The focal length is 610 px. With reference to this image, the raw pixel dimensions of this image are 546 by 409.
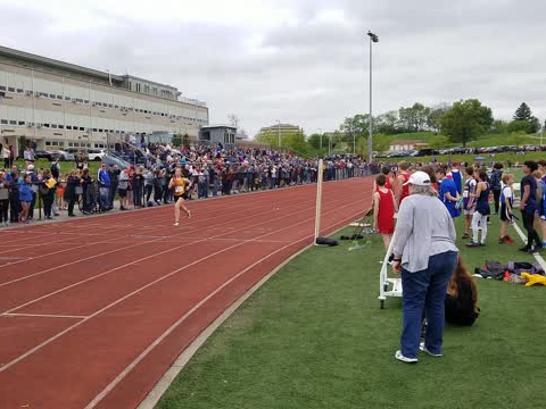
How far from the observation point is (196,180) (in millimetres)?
29760

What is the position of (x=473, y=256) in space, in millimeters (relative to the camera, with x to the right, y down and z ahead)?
(3728, 963, 11593)

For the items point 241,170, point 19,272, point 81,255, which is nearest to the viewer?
point 19,272

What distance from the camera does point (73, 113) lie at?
63.6 meters

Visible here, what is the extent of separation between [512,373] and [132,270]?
6.80m

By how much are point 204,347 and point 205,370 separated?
0.73m

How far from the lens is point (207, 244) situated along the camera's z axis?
1363 cm

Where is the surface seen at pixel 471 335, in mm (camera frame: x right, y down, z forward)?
(2039, 1352, 6411)

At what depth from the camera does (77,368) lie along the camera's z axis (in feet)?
18.2

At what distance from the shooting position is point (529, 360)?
5590mm

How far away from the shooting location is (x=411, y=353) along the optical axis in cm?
553

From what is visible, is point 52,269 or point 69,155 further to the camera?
point 69,155

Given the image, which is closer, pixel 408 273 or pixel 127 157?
pixel 408 273

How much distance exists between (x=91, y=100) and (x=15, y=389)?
6584 cm

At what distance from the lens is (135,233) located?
15.9 meters

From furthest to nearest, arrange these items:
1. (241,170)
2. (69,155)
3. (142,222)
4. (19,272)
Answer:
1. (69,155)
2. (241,170)
3. (142,222)
4. (19,272)

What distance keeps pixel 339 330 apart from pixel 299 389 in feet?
5.85

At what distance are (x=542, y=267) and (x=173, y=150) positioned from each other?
34595 mm

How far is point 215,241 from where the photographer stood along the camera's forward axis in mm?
14233

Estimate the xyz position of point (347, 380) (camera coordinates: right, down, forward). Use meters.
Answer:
(0.61, 1.45, 5.09)

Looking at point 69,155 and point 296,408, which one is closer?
point 296,408

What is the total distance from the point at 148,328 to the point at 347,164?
2150 inches

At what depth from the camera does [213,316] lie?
738 cm
